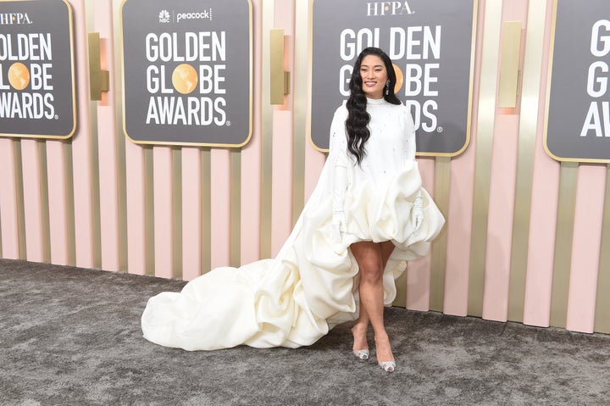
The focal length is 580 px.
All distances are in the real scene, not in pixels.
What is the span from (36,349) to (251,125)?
188cm

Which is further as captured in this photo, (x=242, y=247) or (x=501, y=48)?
(x=242, y=247)

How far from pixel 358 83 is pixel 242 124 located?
134 centimetres

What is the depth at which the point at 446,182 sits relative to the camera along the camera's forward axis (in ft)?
11.5

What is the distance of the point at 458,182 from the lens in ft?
11.5

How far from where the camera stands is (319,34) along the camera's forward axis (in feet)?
11.9

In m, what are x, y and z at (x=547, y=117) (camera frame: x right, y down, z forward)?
(1.36, -0.48, 3.23)

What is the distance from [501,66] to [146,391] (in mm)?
2529

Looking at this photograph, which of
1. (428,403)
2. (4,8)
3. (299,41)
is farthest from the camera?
(4,8)

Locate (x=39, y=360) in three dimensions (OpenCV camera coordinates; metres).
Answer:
(-1.30, 0.77, 2.82)

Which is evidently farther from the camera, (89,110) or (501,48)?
(89,110)

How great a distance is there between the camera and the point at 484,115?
3400 millimetres

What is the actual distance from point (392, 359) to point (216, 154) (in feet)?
6.52

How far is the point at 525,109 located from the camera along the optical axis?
332 cm

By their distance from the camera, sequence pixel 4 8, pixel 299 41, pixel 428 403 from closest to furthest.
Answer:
pixel 428 403, pixel 299 41, pixel 4 8

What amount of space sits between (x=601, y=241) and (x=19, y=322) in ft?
11.1

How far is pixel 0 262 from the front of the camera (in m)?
4.71

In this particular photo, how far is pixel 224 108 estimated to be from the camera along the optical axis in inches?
155

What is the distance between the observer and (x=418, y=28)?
11.2ft

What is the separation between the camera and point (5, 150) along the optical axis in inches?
185

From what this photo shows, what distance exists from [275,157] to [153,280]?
1326 mm

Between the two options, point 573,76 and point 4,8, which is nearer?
point 573,76

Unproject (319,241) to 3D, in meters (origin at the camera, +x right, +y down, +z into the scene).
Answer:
(0.07, 0.19, 2.81)
